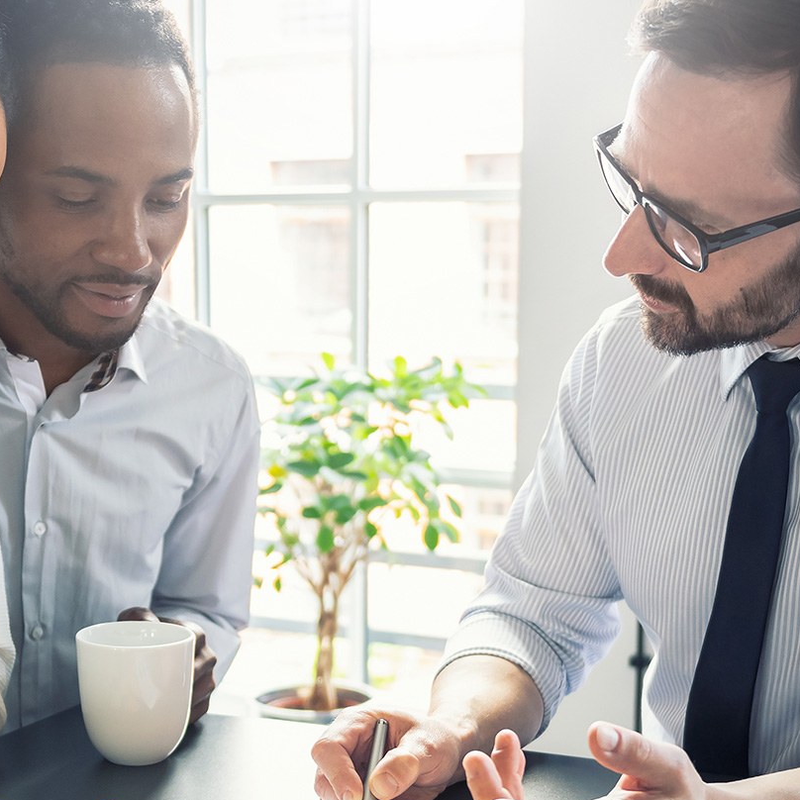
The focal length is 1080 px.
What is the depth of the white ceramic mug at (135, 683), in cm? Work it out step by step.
Edge pixels: (135, 620), (135, 765)
True size ≈ 13.5 cm
Apparent size = 765 − 620 = 145 px
Depth = focal length × true size / apparent size = 1080 × 13.5 / 145 = 100.6 cm
